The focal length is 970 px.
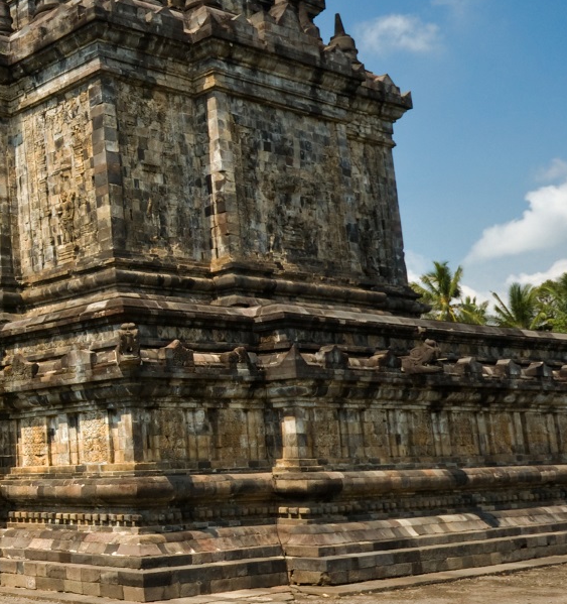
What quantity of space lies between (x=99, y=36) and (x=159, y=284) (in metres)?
4.58

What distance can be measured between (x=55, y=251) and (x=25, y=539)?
18.6 feet

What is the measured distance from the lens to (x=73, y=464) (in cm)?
1425

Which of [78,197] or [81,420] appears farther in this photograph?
[78,197]

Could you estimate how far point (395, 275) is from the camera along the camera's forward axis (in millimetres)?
22202

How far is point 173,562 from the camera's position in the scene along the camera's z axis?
12441mm

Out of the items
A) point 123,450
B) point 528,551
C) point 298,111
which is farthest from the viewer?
point 298,111

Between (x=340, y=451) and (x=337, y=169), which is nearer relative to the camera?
(x=340, y=451)

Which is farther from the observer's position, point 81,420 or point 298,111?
point 298,111

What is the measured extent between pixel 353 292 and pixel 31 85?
25.0 ft

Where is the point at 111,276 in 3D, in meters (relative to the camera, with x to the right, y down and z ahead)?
(-2.89, -0.43, 16.11)

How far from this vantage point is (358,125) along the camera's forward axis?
875 inches

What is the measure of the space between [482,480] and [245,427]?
191 inches

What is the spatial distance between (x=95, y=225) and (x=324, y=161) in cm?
579

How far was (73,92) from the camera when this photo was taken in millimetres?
17474

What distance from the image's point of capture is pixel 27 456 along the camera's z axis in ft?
49.2

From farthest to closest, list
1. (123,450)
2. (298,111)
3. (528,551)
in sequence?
(298,111) > (528,551) > (123,450)

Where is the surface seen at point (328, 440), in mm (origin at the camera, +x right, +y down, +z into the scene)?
(687, 2135, 15181)

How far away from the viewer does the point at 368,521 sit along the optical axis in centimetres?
1489

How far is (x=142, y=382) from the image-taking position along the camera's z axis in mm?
13281

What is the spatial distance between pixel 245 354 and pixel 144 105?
18.4ft

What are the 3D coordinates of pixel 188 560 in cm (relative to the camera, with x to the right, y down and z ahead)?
(-124, 337, 1265)

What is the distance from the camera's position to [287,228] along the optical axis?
19325mm
